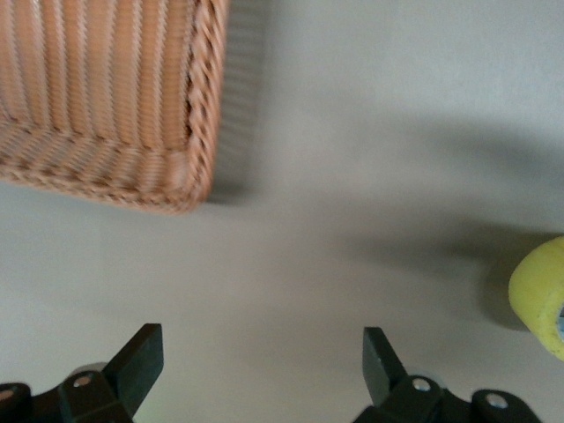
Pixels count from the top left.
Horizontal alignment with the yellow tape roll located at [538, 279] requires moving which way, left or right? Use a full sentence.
The yellow tape roll located at [538, 279] is positioned to the gripper's right.
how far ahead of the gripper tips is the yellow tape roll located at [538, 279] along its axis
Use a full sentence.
Counting only the direction the gripper points, the yellow tape roll located at [538, 279] is ahead of the jaw tips by 13.4 centimeters.
